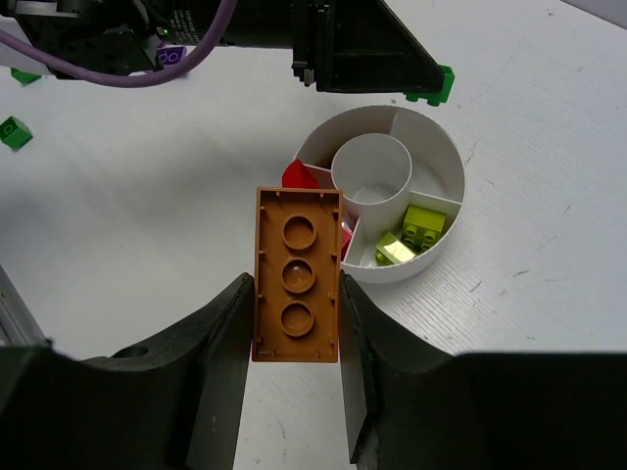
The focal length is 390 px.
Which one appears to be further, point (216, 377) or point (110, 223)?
point (110, 223)

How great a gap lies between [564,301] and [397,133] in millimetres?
217

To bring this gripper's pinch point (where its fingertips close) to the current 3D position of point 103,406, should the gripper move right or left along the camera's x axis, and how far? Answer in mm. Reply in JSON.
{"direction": "left", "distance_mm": 19}

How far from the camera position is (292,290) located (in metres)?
0.14

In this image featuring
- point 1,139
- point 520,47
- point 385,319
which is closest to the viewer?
point 385,319

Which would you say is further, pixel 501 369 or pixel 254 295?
pixel 254 295

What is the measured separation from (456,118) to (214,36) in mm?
290

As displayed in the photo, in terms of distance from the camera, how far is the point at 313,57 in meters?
0.25

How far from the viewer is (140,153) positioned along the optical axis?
0.50 meters

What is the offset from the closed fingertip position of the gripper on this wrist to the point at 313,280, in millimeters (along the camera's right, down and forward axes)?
(6, -2, -11)

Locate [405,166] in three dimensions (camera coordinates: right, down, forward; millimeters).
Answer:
(74, -60, 310)

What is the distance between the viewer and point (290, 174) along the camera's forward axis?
1.068ft

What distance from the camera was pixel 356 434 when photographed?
0.293ft

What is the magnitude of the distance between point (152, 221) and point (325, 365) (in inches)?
10.59

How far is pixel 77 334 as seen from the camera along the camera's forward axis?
1.440 feet

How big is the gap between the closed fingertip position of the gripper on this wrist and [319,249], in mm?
17

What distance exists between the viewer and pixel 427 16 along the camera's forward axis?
1.550ft

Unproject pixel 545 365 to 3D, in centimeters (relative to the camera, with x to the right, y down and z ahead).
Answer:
(2.0, 1.1, 3.4)

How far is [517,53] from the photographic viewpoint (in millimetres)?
432

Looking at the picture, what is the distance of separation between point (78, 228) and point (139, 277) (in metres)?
0.12

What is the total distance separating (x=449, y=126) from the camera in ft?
1.39

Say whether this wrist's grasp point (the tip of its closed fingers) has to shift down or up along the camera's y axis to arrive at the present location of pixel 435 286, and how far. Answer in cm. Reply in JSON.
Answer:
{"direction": "down", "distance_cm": 2.8}

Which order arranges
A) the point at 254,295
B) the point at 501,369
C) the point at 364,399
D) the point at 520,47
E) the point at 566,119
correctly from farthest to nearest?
the point at 520,47
the point at 566,119
the point at 254,295
the point at 364,399
the point at 501,369

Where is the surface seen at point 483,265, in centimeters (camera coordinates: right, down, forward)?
(16.5, 2.4, 37.1)

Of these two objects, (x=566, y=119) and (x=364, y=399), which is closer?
(x=364, y=399)

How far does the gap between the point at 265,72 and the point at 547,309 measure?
0.42 metres

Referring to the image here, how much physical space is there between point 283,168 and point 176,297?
7.46 inches
